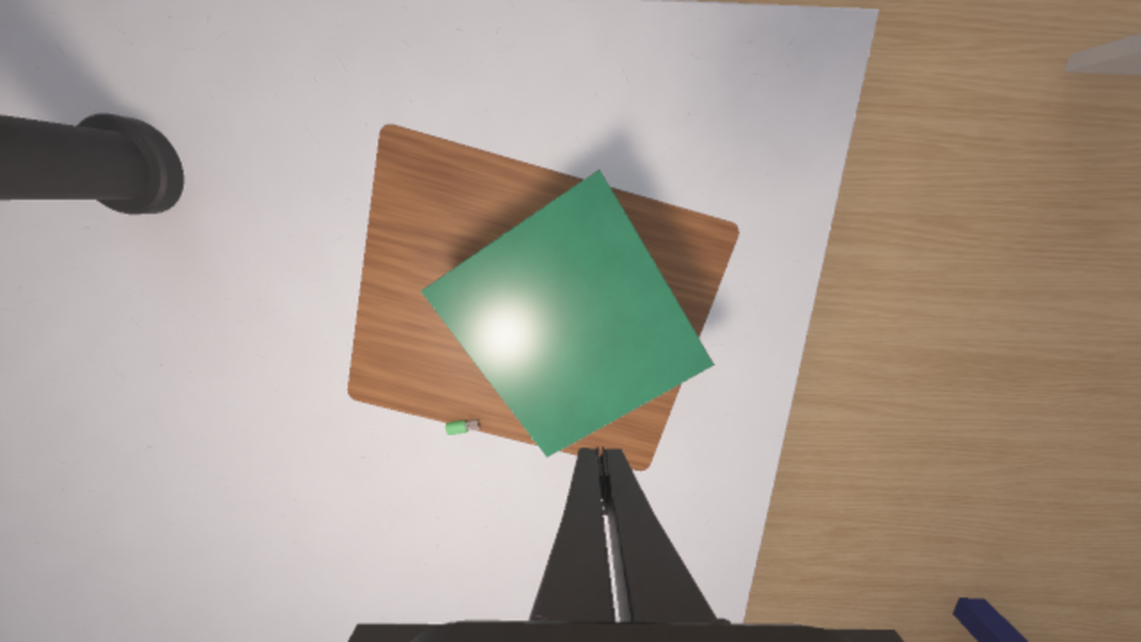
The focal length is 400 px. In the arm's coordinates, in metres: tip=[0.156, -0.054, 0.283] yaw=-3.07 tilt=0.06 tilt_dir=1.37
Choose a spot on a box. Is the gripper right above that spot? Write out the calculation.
Box: pixel (569, 318)
Where the gripper would land: (588, 319)
Error right in the picture ~ -0.016 m
Error up in the picture ~ 0.001 m
Picture right, in the arm's axes = (cos(yaw), sin(yaw)) = (cos(-3.07), sin(-3.07)) = (-0.997, -0.072)
Picture up, in the arm's axes = (-sin(yaw), cos(yaw)) = (0.072, -0.997)
Move = error right * picture right + error up * picture up = -0.016 * (-0.997, -0.072) + 0.001 * (0.072, -0.997) = (0.016, 0.000) m
Goal = tip + move = (0.156, -0.054) + (0.016, 0.000) = (0.172, -0.054) m
Length of the move = sqrt(0.016**2 + 0.000**2) = 0.016 m
Lined up (within 0.02 m)? 0.016 < 0.02, so yes
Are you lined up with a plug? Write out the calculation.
Plug: pixel (462, 427)
Where the gripper would land: (588, 319)
Error right in the picture ~ -0.138 m
Error up in the picture ~ -0.149 m
Picture right, in the arm's axes = (cos(yaw), sin(yaw)) = (cos(-3.07), sin(-3.07)) = (-0.997, -0.072)
Picture up, in the arm's axes = (-sin(yaw), cos(yaw)) = (0.072, -0.997)
Move = error right * picture right + error up * picture up = -0.138 * (-0.997, -0.072) + (-0.149) * (0.072, -0.997) = (0.127, 0.158) m
Goal = tip + move = (0.156, -0.054) + (0.127, 0.158) = (0.283, 0.104) m
Length of the move = sqrt(0.127**2 + 0.158**2) = 0.203 m
Lined up (within 0.02 m)? 0.203 >= 0.02, so no
